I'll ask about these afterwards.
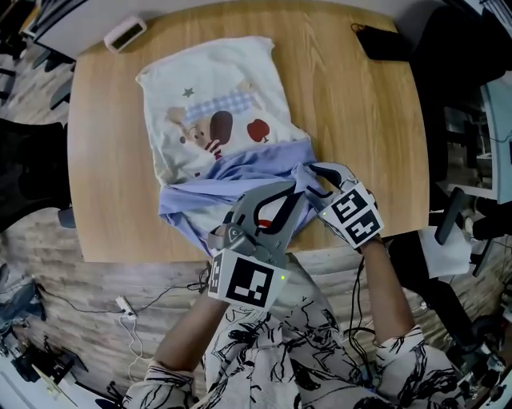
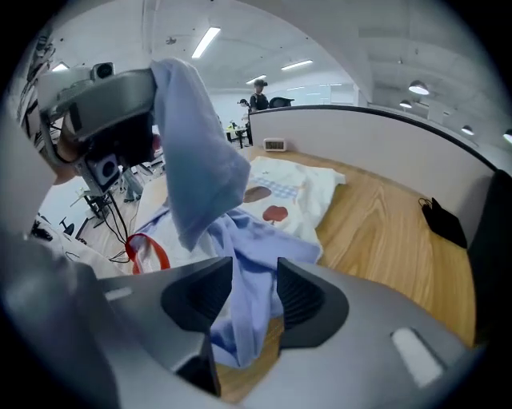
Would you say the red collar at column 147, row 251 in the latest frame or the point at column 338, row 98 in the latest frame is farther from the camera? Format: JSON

{"result": "point at column 338, row 98 in the latest frame"}

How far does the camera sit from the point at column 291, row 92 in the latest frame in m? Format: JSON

{"result_m": 3.956}

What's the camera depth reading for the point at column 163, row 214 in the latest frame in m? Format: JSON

{"result_m": 0.279}

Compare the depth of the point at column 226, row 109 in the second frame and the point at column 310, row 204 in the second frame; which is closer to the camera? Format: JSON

{"result": "point at column 310, row 204 in the second frame"}

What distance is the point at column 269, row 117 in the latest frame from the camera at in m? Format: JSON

{"result_m": 0.691}

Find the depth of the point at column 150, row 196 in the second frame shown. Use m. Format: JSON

{"result_m": 0.405}

